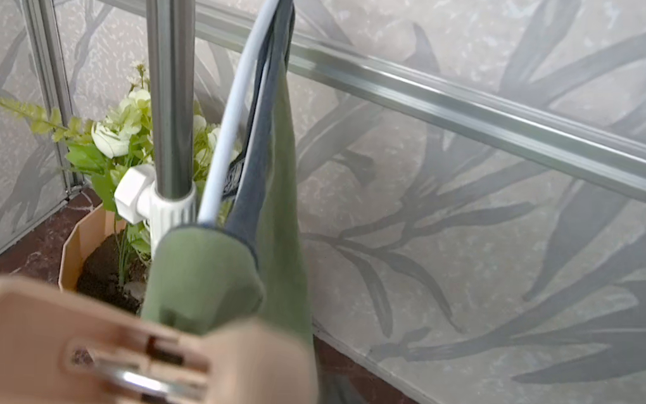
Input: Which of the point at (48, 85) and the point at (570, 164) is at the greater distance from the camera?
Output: the point at (48, 85)
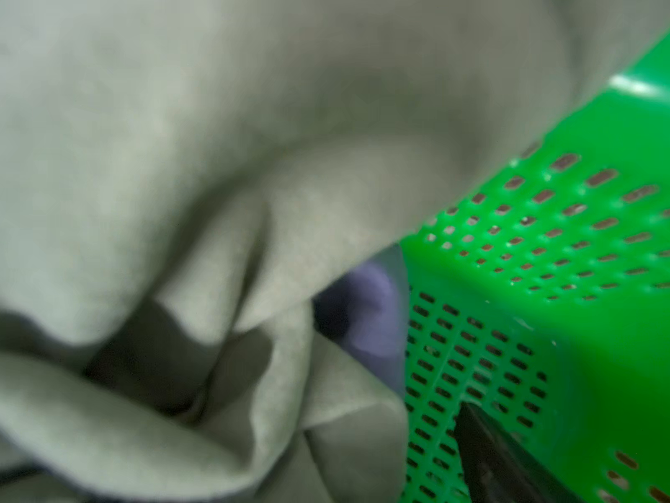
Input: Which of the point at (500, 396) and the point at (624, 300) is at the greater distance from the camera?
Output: the point at (500, 396)
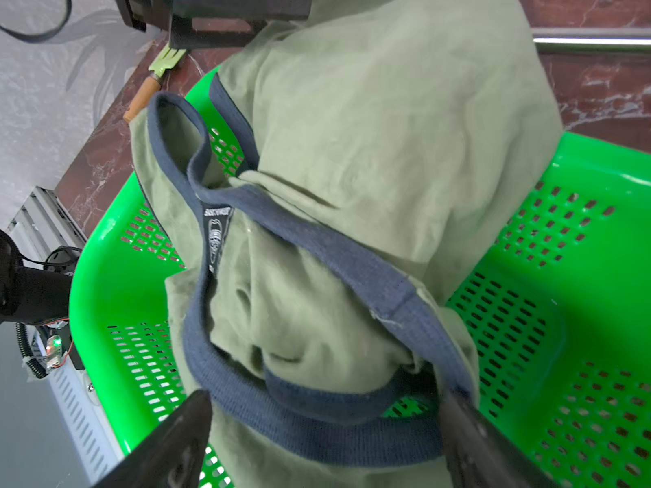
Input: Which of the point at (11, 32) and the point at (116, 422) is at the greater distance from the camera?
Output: the point at (11, 32)
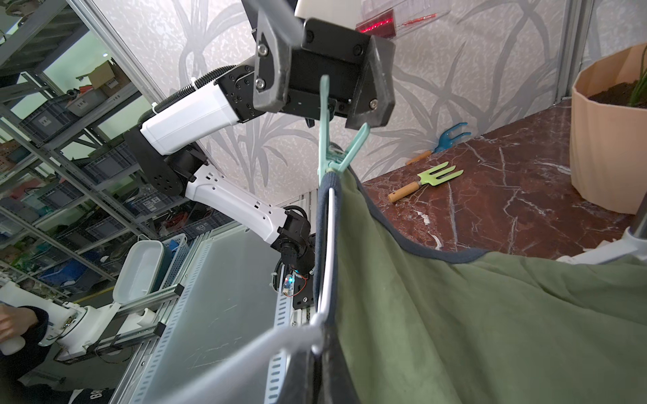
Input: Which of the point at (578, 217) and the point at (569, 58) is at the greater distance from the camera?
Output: the point at (569, 58)
